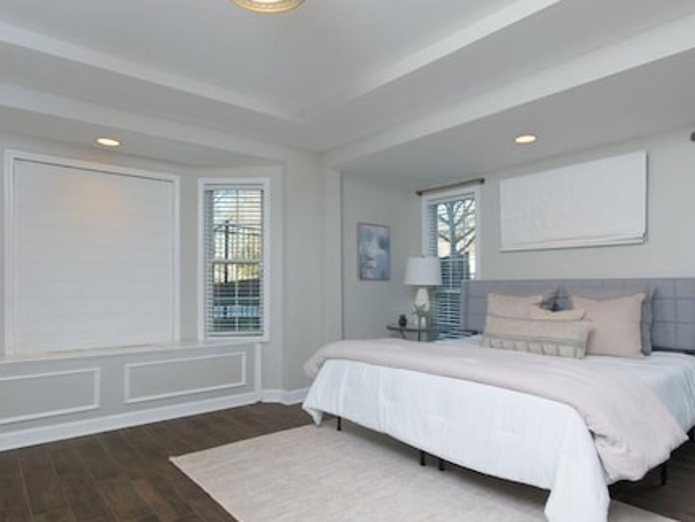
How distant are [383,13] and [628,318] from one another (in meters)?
2.55

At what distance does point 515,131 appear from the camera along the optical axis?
3592 mm

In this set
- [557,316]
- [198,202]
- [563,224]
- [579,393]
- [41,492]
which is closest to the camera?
[579,393]

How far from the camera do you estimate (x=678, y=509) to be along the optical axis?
2.22m

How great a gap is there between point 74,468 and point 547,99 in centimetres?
380

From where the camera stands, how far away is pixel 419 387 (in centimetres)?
280

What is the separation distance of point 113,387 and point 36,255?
1230 millimetres

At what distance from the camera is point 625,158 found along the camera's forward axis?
12.1ft

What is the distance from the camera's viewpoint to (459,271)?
5.20 meters

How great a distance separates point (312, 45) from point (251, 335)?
2.88m

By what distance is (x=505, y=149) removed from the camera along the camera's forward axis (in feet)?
13.3

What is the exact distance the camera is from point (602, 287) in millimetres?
3713

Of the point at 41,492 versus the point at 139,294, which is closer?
the point at 41,492

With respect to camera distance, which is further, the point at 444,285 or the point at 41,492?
the point at 444,285

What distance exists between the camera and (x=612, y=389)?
210 centimetres

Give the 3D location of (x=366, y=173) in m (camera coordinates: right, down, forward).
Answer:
(0.21, -0.91, 5.00)

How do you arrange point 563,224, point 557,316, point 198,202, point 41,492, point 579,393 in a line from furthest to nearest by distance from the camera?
point 198,202
point 563,224
point 557,316
point 41,492
point 579,393

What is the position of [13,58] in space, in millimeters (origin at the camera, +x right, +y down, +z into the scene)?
(-1976, -1191, 3010)

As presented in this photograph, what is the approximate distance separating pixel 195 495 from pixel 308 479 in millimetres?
623

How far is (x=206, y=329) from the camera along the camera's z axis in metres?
4.75

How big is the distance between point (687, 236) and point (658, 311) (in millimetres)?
599

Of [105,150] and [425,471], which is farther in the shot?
[105,150]

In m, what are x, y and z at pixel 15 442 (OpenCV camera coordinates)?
(-2.36, 1.30, 3.44)
